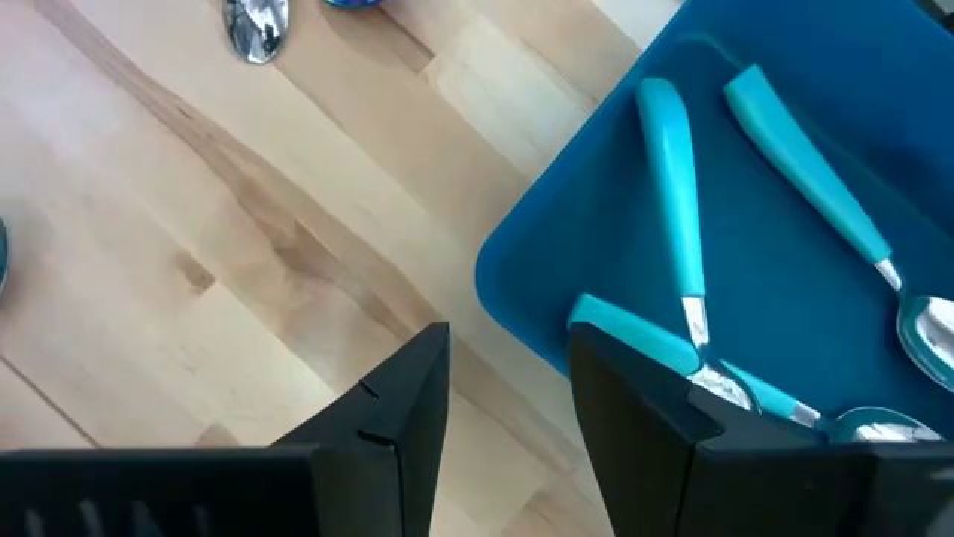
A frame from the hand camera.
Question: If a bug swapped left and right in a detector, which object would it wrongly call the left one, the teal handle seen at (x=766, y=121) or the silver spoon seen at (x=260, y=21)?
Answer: the teal handle

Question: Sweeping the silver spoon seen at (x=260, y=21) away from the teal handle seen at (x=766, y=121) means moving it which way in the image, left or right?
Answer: left

